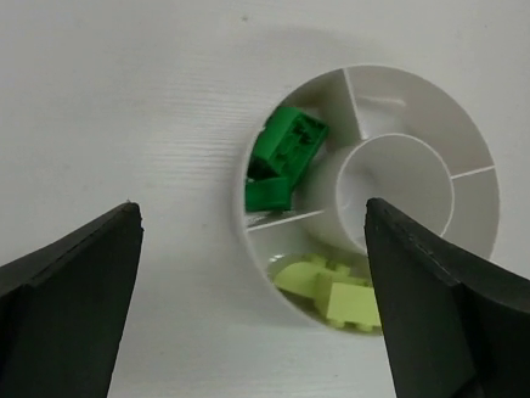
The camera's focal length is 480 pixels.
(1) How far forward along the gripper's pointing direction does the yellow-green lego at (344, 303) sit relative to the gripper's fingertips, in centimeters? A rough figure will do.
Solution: 2 centimeters from the fingertips.
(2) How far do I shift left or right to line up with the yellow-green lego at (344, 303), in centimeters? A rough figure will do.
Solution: I'd say 4 centimeters to the right.
